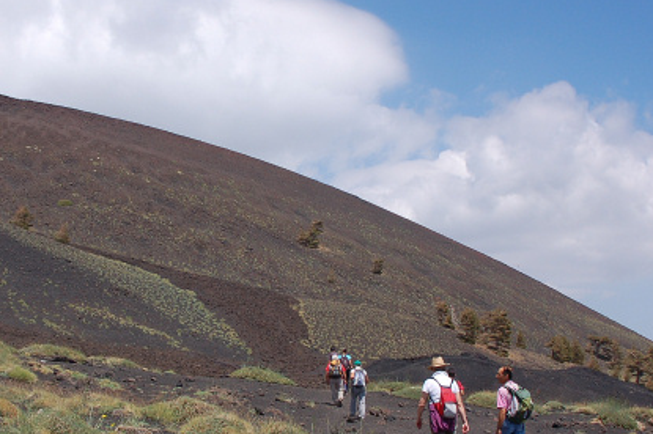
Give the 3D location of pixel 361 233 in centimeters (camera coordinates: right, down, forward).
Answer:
(368, 190, 8035)

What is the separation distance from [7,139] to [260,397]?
195 feet

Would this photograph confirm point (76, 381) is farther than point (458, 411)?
Yes

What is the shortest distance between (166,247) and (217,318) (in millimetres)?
17896

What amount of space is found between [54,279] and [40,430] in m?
23.8

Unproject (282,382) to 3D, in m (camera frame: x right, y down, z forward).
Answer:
(-1.51, 5.66, 24.27)

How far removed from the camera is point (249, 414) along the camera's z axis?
14427 millimetres

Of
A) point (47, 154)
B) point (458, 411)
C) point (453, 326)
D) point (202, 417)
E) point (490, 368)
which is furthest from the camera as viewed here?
point (47, 154)

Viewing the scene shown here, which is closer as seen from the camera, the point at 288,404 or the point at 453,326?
the point at 288,404

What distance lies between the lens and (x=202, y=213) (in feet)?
204

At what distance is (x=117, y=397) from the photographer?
14.5 m

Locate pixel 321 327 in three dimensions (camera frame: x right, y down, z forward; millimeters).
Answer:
(-299, 6037, 39011)

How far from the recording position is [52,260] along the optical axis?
33.9 meters

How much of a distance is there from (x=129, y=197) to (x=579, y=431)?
49147 mm

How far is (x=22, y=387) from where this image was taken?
13.6 meters

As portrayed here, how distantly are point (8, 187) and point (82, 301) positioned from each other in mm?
30516

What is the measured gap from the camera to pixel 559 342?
2036 inches

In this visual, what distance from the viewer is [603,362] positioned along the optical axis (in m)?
58.2

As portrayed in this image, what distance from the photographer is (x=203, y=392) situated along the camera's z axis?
16.4 m

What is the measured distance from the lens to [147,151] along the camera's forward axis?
7789cm

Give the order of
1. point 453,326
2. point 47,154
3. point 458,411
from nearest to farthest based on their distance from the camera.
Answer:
point 458,411
point 453,326
point 47,154

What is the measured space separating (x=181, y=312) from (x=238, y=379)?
1130 centimetres

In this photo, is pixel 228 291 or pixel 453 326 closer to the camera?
pixel 228 291
